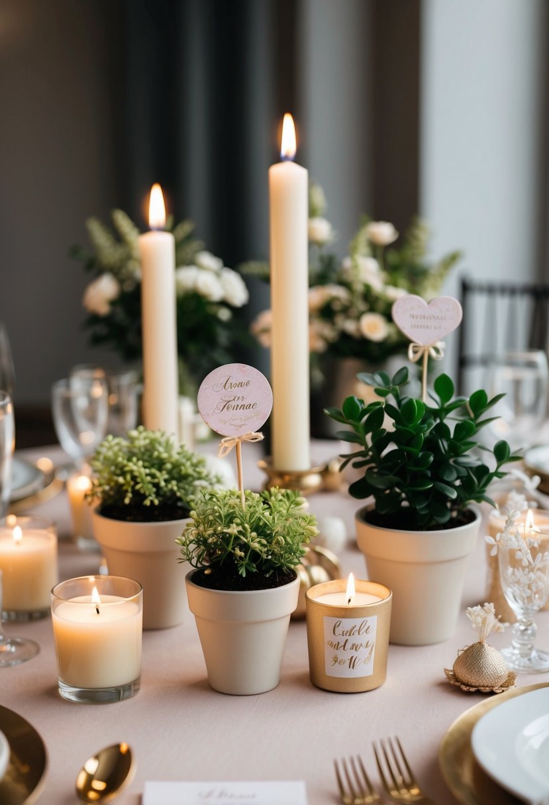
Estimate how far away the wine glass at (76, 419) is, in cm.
140.6
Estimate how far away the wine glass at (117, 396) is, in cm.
143.6
